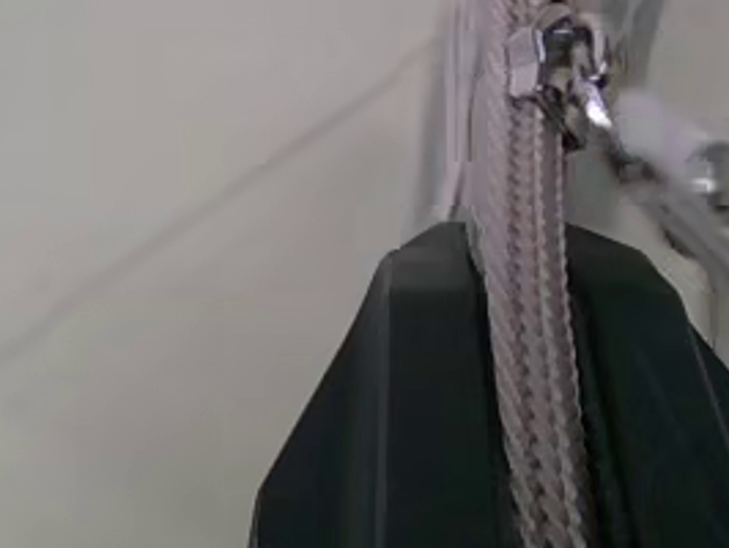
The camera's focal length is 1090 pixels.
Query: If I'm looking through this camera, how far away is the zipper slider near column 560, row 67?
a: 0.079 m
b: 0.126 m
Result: a
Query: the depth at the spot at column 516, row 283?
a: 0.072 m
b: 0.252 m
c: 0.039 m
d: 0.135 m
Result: a
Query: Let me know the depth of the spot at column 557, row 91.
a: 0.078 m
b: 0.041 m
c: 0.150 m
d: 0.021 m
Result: a
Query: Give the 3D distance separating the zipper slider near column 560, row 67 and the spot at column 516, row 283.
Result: 0.018 m.
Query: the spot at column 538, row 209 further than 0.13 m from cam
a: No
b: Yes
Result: a
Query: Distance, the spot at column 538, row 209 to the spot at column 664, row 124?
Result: 0.013 m.
